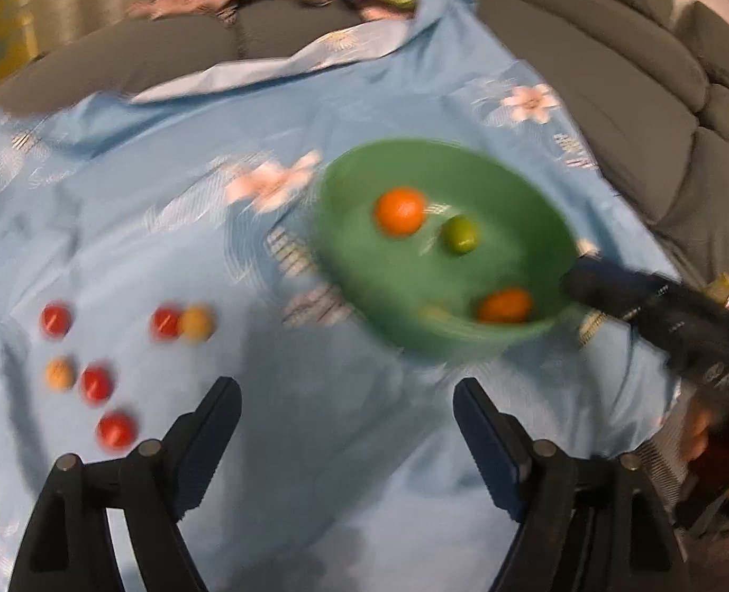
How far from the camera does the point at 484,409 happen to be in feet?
0.304

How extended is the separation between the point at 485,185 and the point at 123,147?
0.501 m

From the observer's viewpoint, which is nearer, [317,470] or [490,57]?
[317,470]

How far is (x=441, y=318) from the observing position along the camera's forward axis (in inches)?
6.25

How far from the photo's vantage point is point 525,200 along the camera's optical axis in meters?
0.264

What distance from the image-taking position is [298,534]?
5.65 inches

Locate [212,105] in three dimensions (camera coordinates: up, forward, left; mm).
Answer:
(317, 427, 249)

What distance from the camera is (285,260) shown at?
0.227m

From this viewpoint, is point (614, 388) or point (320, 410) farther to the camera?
point (614, 388)

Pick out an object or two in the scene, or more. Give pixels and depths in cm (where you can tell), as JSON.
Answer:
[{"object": "grey sofa", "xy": [615, 57]}, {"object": "green bowl", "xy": [403, 290]}, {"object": "cloth", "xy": [298, 110], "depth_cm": 41.9}]

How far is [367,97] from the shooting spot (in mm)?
462

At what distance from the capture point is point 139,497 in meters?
0.048

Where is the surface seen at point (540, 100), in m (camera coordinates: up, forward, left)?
(0.384, 0.484, -0.351)

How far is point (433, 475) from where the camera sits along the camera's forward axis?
168 millimetres

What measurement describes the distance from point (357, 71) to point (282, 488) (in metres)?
0.586

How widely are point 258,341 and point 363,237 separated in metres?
0.128

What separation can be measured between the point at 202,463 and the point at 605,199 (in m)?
0.609

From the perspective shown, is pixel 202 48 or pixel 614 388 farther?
pixel 202 48
